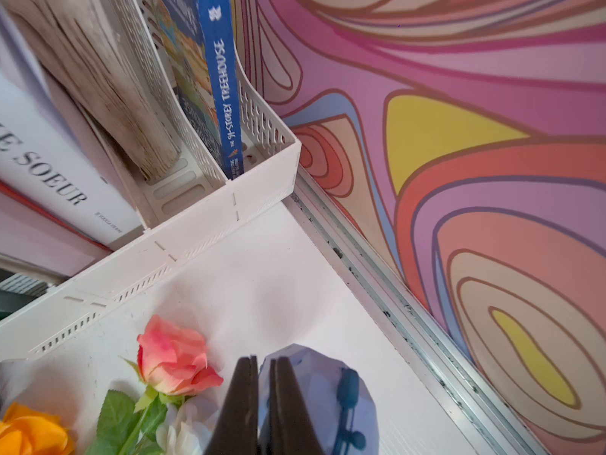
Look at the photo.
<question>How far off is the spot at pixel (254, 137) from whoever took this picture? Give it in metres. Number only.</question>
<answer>0.334</answer>
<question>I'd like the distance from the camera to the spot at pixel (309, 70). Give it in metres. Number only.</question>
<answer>0.277</answer>
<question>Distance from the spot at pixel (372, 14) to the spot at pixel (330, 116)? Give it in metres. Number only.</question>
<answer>0.107</answer>
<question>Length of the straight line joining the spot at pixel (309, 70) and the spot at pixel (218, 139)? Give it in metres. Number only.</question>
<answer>0.120</answer>
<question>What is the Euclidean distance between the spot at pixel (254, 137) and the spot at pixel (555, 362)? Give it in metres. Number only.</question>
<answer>0.350</answer>
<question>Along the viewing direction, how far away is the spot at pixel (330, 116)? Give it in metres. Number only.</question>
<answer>0.291</answer>
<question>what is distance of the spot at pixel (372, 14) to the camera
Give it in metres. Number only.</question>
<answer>0.188</answer>
